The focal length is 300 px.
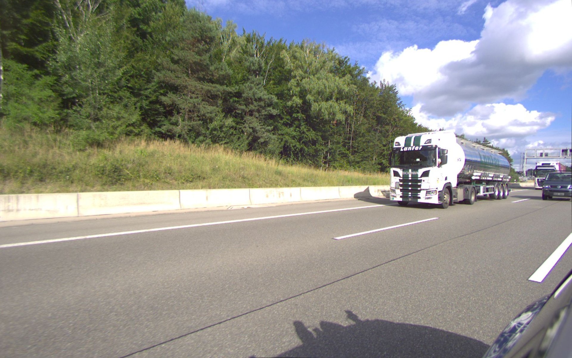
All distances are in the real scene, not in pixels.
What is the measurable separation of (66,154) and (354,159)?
1661 inches

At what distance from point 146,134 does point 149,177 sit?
1126cm

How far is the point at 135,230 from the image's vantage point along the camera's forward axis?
26.1ft

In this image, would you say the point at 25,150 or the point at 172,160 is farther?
the point at 172,160

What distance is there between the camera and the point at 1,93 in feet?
62.6

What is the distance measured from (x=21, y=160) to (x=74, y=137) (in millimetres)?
2506

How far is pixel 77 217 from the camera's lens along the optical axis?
9.71 meters

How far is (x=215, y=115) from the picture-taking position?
1147 inches

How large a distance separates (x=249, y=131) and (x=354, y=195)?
48.4ft

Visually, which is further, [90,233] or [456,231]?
[456,231]

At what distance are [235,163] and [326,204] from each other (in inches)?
287

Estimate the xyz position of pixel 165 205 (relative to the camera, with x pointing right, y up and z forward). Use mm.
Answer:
(-4686, -1149, 11850)

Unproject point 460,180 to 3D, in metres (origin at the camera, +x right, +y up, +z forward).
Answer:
(10.43, -0.27, 17.30)

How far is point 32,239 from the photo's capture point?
22.2 ft

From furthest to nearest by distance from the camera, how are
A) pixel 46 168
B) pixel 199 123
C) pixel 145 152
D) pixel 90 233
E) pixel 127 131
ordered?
pixel 199 123
pixel 127 131
pixel 145 152
pixel 46 168
pixel 90 233

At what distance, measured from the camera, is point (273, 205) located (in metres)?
14.5

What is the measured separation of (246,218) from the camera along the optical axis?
1016cm

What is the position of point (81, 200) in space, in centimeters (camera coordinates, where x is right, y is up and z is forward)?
(-688, -83, 1012)

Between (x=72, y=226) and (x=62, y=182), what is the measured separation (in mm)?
5850

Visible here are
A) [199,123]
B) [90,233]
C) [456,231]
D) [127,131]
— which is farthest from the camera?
[199,123]

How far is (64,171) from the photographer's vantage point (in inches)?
518

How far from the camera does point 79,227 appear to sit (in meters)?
8.33

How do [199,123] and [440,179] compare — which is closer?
[440,179]
